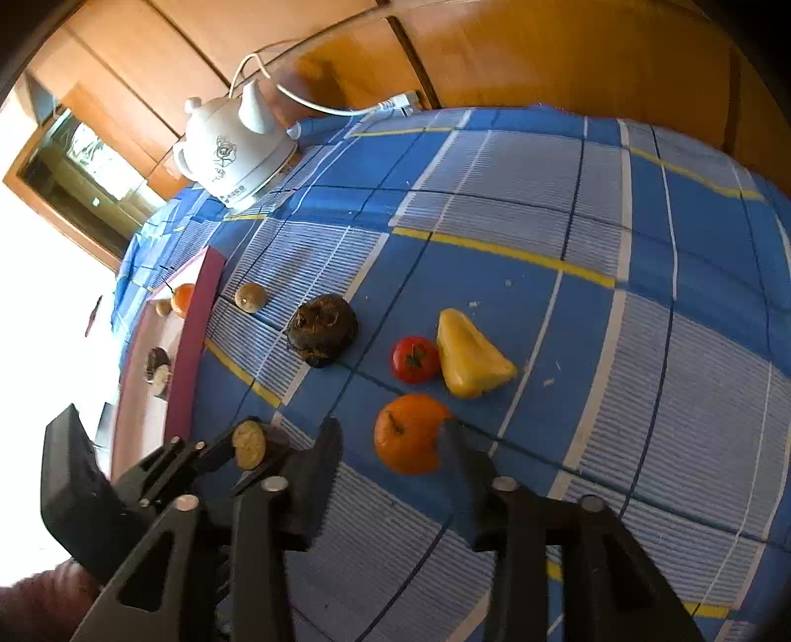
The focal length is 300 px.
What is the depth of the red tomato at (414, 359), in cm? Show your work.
Physical size ≈ 2.5 cm
Edges: (411, 335), (418, 384)
Size in the image = √((418 - 411)² + (384 - 335)²) = 49 px
Distance from the camera = focal length × physical size / size in the image = 300 × 2.5 / 49 = 15.3 cm
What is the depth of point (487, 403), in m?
0.150
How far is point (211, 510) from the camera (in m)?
0.063
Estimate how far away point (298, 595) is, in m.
0.135
